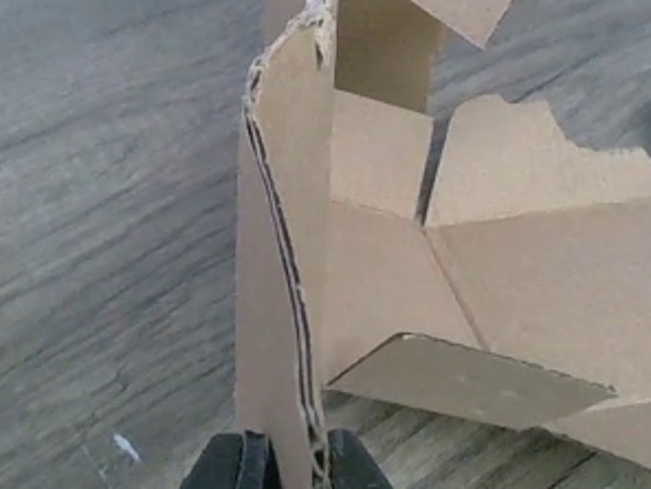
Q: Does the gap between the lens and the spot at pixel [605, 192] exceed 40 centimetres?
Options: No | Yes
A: No
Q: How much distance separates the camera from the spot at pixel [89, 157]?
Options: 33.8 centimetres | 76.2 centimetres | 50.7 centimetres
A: 33.8 centimetres
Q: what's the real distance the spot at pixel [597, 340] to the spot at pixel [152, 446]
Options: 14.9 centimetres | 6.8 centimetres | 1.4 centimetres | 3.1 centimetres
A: 14.9 centimetres
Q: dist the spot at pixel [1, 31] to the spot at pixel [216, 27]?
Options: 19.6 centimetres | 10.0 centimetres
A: 10.0 centimetres
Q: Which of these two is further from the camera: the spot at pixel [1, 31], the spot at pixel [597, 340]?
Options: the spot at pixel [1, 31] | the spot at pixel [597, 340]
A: the spot at pixel [1, 31]
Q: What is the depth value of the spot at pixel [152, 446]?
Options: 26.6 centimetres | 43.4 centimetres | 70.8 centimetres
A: 26.6 centimetres
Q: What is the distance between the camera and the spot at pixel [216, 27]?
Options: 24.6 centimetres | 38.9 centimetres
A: 38.9 centimetres
